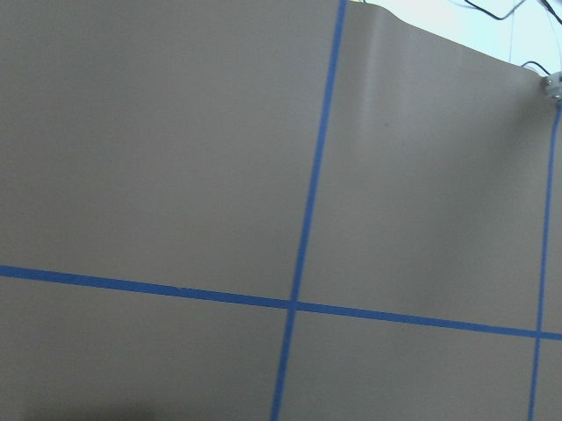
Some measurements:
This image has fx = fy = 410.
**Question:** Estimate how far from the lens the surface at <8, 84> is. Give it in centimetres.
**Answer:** 39.1 cm

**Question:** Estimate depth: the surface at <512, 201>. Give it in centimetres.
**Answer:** 61.3 cm

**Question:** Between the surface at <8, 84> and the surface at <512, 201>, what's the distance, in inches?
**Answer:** 25.9 in

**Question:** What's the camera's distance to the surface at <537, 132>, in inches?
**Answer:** 25.2 in

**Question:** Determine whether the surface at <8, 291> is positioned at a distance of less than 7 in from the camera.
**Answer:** No

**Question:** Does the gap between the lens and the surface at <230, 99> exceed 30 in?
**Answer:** No

